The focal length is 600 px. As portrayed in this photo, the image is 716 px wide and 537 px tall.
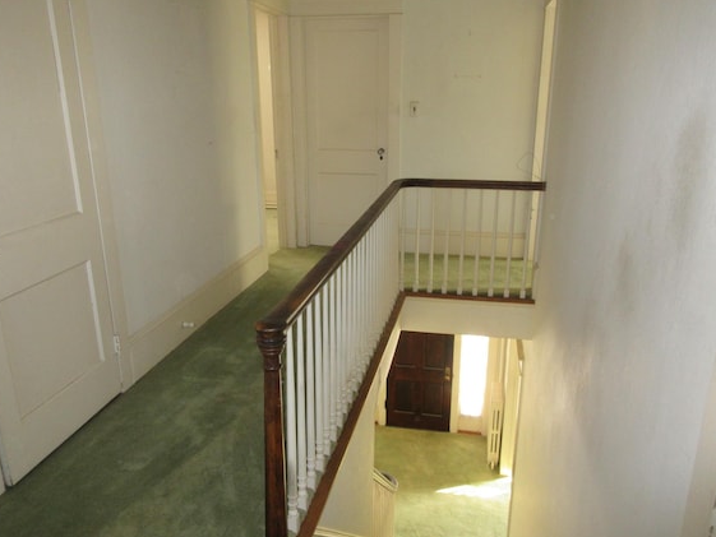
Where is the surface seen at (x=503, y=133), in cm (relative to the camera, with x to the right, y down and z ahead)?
(126, -117, 522)

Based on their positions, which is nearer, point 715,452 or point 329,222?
point 715,452

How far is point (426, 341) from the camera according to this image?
7.90 metres

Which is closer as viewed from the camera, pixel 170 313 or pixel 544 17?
pixel 170 313

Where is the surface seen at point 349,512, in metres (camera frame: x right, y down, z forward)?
(-0.04, 1.20, 2.91)

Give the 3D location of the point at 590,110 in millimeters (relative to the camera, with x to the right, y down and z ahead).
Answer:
(1126, -767, 2924)

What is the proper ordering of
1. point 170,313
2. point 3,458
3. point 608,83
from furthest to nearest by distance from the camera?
1. point 170,313
2. point 608,83
3. point 3,458

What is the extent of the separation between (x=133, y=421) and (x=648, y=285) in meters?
2.21

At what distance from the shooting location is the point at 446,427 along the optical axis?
827 cm

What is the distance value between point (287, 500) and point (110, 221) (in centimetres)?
161

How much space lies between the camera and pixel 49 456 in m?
2.43

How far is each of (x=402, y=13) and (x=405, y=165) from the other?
4.18 ft

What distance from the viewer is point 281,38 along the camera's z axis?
5.26 m

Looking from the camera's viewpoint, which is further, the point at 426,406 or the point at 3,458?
the point at 426,406

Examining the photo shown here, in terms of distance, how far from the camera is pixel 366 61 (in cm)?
535

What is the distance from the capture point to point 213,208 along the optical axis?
3988 mm

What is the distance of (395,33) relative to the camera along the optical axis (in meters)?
5.15

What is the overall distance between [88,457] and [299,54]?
4000 millimetres

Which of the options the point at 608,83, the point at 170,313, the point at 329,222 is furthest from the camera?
the point at 329,222

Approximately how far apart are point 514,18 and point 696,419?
4264mm

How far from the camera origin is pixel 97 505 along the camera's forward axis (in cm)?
215

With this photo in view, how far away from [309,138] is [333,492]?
3.78m

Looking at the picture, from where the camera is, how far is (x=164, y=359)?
10.9 feet
